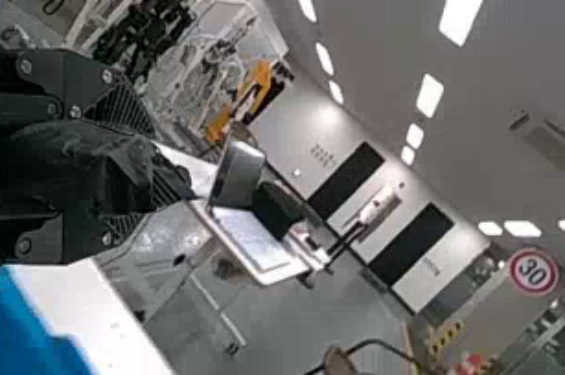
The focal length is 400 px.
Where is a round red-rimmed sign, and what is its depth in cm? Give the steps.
Position in the image: (532, 265)
Opposite edges: (510, 272), (556, 272)
Span in pixels = 556 - 510 = 46 px
Actual span ≈ 47.4 cm
Distance = focal length × actual span / span in pixels = 400 × 47.4 / 46 = 412.2 cm
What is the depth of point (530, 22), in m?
2.759
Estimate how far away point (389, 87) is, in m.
6.160
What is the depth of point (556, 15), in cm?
252.5
